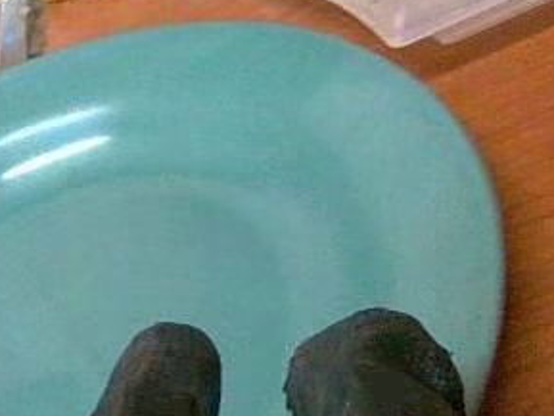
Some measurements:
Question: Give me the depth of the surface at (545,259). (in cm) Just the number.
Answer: 18.1

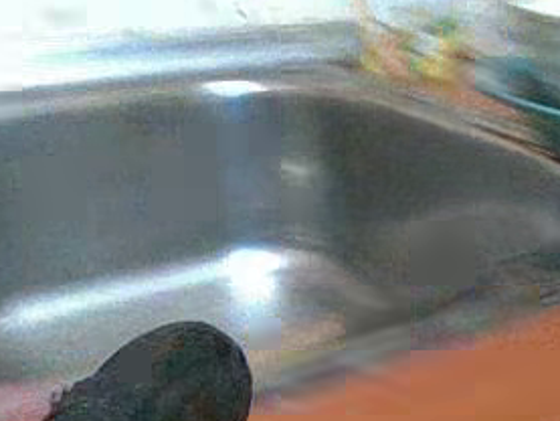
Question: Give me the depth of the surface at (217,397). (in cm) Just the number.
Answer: 9.2

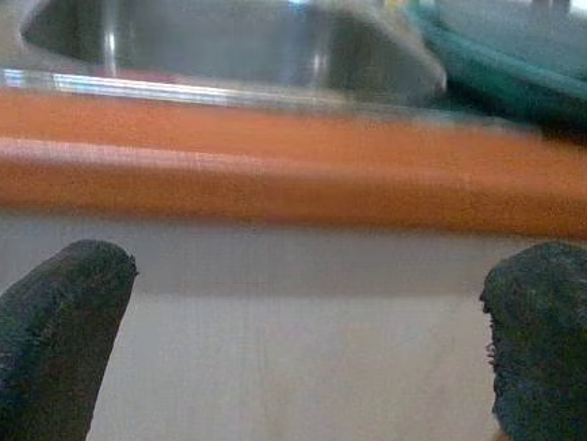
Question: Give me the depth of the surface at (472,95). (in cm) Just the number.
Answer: 39.6

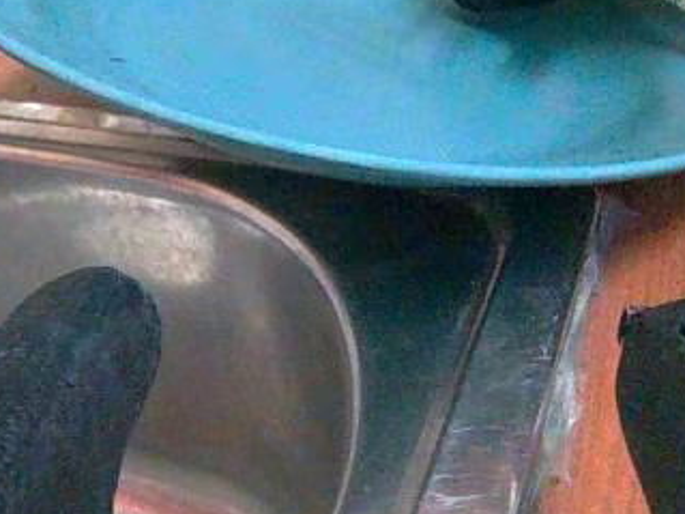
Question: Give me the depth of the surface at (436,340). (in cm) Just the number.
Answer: 18.6

